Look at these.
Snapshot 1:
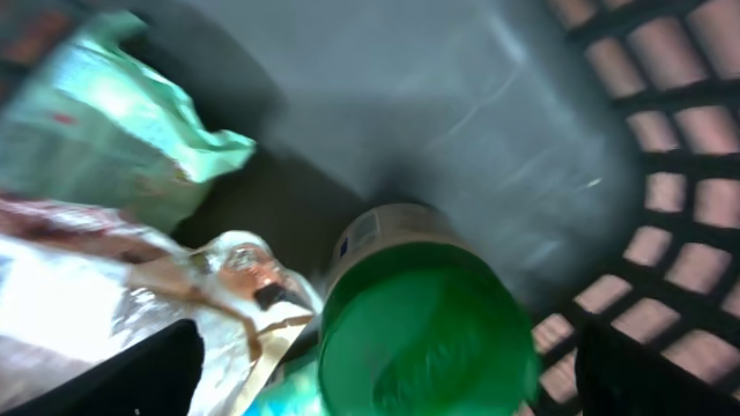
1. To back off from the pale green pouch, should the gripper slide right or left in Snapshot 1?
Right.
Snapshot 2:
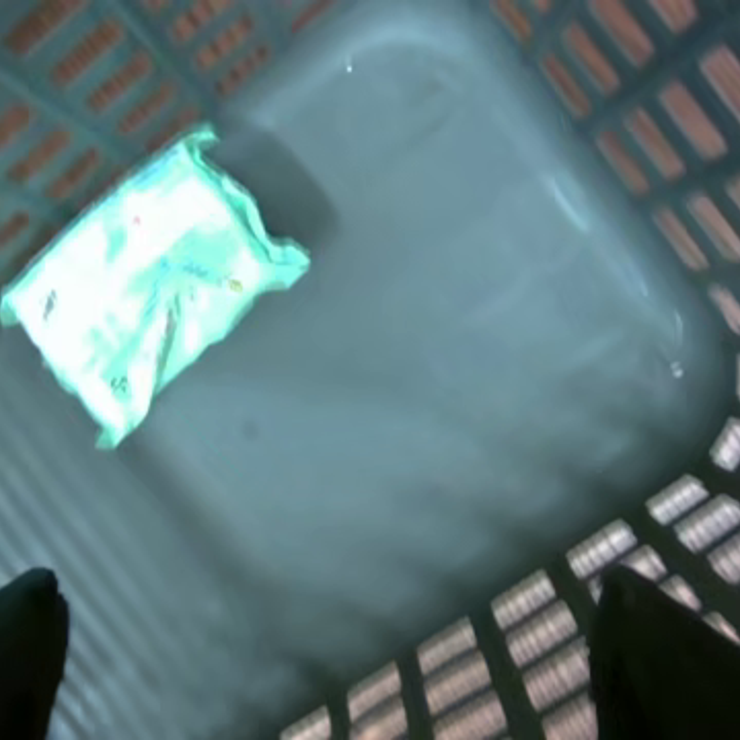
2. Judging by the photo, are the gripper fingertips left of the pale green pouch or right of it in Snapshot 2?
Right.
